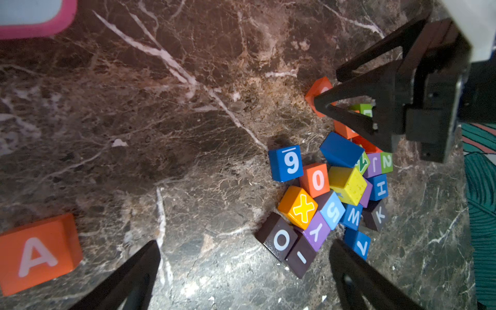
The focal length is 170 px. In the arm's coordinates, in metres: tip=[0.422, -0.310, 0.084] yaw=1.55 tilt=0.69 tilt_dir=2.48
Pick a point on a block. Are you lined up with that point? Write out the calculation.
Block: at (40, 255)
Going straight down, the gripper lands at: (211, 217)
Offset right in the image ≈ -0.102 m
Offset up in the image ≈ -0.005 m
Image right, in the arm's axes = (cos(yaw), sin(yaw)) = (cos(1.55), sin(1.55)) = (0.021, 1.000)
Image up, in the arm's axes = (-sin(yaw), cos(yaw)) = (-1.000, 0.021)
Move = offset right * image right + offset up * image up = -0.102 * (0.021, 1.000) + (-0.005) * (-1.000, 0.021) = (0.003, -0.102) m
New position = tip + move = (0.422, -0.310) + (0.003, -0.102) = (0.425, -0.412) m
Distance to move = sqrt(0.003^2 + (-0.102)^2) = 0.102 m
Lined up (within 0.02 m)? 0.102 >= 0.02, so no
